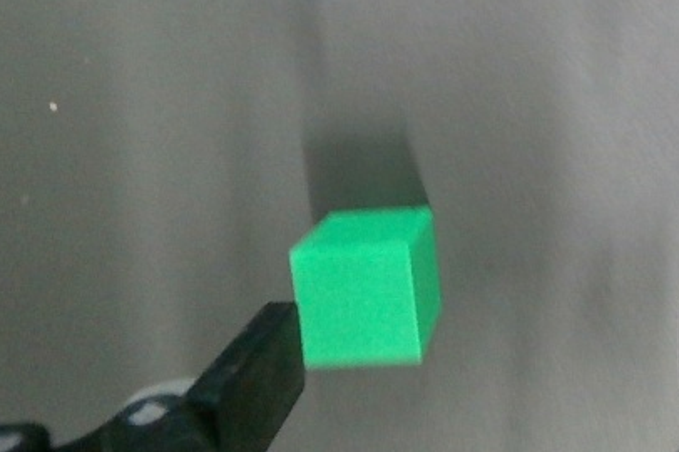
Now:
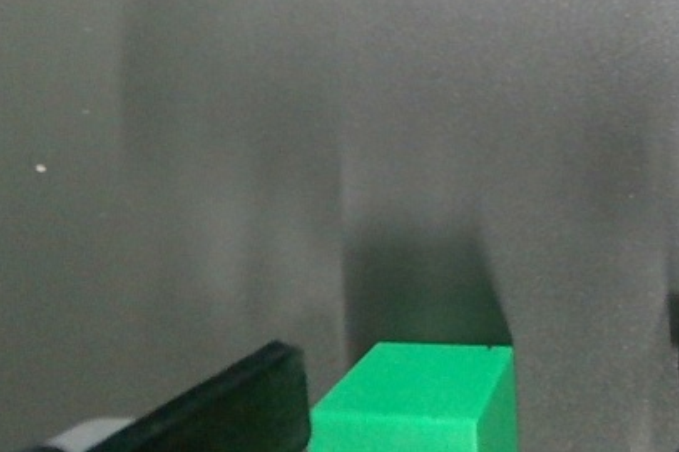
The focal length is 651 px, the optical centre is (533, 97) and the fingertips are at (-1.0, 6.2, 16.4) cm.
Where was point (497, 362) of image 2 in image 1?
[419, 214]
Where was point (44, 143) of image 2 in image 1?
[53, 86]
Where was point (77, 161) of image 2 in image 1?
[83, 99]
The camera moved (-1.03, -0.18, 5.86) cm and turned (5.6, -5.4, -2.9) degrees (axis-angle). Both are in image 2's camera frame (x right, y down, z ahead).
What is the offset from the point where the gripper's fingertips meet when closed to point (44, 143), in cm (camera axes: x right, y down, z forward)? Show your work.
Same point in image 1: (53, 86)
Lens distortion: small
With the camera's turn undone = (53, 86) rotated by (-5.6, 5.4, 2.9) degrees = (141, 127)
Shift in x = 141 - 44 = 97 px
Pixels from centre = 141 - 533 = -392 px
Depth = (focal length * move right - pixels from centre * move ahead) / shift = (651 * (-1.03) - (-392) * 5.86) / 97 = (-670.53 - (-2297.12)) / 97 = 1626.59 / 97 = 16.8 cm
Right of the camera ~ -12.8 cm
Down from the camera ~ 1.2 cm
From the fingertips = (right, down, depth) - fingertips = (-12.8, 1.2, 16.8) - (-1.0, 6.2, 16.4) = (-11.8, -5.0, 0.4) cm
Between the fingers? no
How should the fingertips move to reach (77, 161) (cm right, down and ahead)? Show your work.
Same point in image 1: (83, 99)
Lens distortion: small
With the camera's turn undone = (83, 99) rotated by (-5.6, 5.4, 2.9) degrees = (166, 141)
Shift in x = 166 - 77 = 89 px
Pixels from centre = 166 - 533 = -367 px
Depth = (focal length * move right - pixels from centre * move ahead) / shift = (651 * (-1.03) - (-367) * 5.86) / 89 = (-670.53 - (-2150.62)) / 89 = 1480.09 / 89 = 16.6 cm
Right of the camera ~ -11.8 cm
Down from the camera ~ 1.7 cm
From the fingertips = (right, down, depth) - fingertips = (-11.8, 1.7, 16.6) - (-1.0, 6.2, 16.4) = (-10.8, -4.5, 0.2) cm
Between the fingers? no
